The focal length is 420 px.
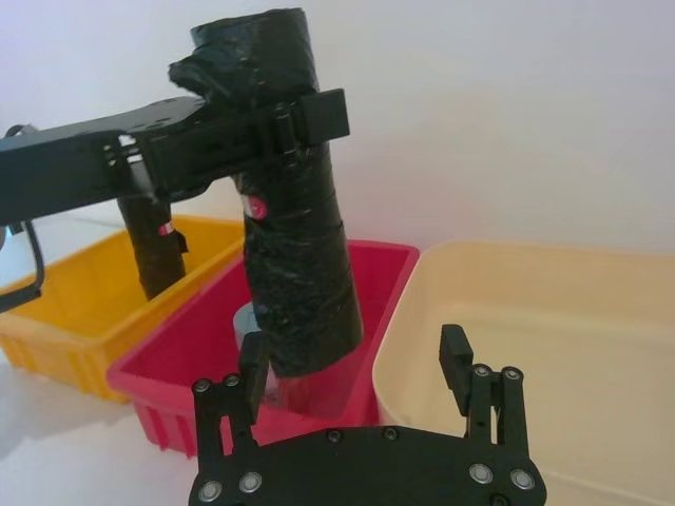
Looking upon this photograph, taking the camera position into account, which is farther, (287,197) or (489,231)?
(489,231)

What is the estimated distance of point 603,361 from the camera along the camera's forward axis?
35.5 centimetres

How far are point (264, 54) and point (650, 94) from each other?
12.79 inches

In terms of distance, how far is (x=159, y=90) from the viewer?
0.54 meters

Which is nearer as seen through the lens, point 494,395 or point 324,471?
point 324,471

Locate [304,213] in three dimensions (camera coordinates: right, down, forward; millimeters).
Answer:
(-15, -18, 181)

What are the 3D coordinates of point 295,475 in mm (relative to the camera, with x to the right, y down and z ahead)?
(-11, 56, 103)

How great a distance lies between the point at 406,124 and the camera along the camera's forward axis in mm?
429

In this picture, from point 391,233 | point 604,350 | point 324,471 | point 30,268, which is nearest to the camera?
point 324,471

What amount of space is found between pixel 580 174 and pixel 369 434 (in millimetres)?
355

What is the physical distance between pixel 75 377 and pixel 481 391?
346 mm

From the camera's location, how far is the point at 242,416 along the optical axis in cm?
13.6

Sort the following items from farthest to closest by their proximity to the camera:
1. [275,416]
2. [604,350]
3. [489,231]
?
[489,231]
[604,350]
[275,416]

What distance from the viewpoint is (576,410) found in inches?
12.38

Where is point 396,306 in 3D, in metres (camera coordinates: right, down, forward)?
(0.043, 0.040, 0.313)

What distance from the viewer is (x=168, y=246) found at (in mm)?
442

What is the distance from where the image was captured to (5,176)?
14.4cm

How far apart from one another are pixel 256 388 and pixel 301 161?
8.9 centimetres

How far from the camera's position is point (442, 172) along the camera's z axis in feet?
1.43

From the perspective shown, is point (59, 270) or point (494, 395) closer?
point (494, 395)

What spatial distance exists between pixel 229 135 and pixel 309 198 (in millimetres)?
47

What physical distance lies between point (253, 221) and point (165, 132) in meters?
0.06

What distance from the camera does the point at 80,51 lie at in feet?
1.84
